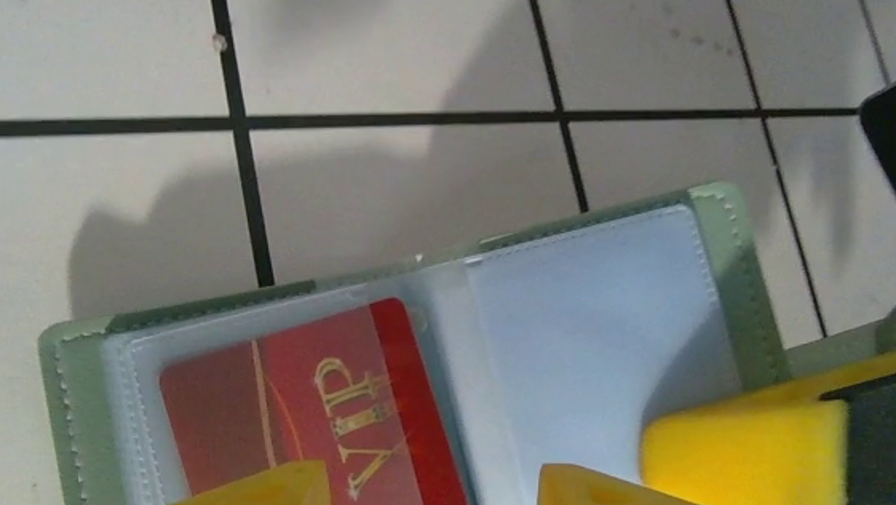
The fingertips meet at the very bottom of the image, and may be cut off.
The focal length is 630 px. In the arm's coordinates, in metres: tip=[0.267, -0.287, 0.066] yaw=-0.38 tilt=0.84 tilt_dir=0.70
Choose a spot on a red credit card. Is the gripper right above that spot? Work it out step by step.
Red credit card: at (334, 389)
Where the gripper would land: (336, 477)
Offset right in the picture ≈ -0.002 m
Offset up in the picture ≈ 0.018 m
Picture right, in the arm's axes = (cos(yaw), sin(yaw)) = (cos(-0.38), sin(-0.38)) = (0.929, -0.371)
Picture up, in the arm's axes = (-sin(yaw), cos(yaw)) = (0.371, 0.929)
Move = offset right × picture right + offset up × picture up = -0.002 × (0.929, -0.371) + 0.018 × (0.371, 0.929) = (0.005, 0.017) m
Target = tip + move = (0.267, -0.287) + (0.005, 0.017) = (0.272, -0.270) m
Distance to move = √(0.005² + 0.017²) = 0.018 m
Lined up (within 0.02 m)? 0.018 < 0.02, so yes
